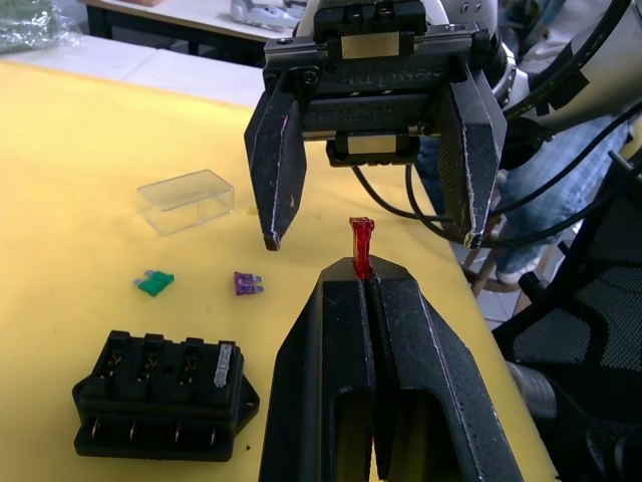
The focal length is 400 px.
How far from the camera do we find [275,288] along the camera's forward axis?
0.260m

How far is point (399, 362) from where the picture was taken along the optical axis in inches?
2.40

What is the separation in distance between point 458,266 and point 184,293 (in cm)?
20.6

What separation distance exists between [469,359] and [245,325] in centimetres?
18.4

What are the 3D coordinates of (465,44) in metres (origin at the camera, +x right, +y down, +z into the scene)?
(0.047, -0.063, 0.126)

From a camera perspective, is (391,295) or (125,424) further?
(125,424)

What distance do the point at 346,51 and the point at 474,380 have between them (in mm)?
107

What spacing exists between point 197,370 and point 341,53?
0.139 metres

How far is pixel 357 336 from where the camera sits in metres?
0.064

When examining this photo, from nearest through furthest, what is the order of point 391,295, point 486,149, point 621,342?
1. point 391,295
2. point 486,149
3. point 621,342

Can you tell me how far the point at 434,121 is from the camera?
143mm

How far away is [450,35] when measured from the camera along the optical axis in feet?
0.413

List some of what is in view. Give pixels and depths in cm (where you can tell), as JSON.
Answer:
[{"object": "grey fuse", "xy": [223, 367], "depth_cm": 16.9}, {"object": "black fuse box", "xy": [159, 393], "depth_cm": 16.1}, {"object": "purple fuse", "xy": [247, 284], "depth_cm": 25.1}, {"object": "clear cover", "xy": [186, 201]}, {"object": "green fuse", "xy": [155, 282], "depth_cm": 23.9}, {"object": "red fuse", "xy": [359, 246], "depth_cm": 9.0}]

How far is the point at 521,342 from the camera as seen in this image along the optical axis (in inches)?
27.75

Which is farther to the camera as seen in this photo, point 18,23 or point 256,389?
point 18,23

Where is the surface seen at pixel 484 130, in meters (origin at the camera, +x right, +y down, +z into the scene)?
(0.046, -0.030, 0.110)

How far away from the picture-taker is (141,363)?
170mm

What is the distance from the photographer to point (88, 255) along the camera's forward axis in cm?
25.0
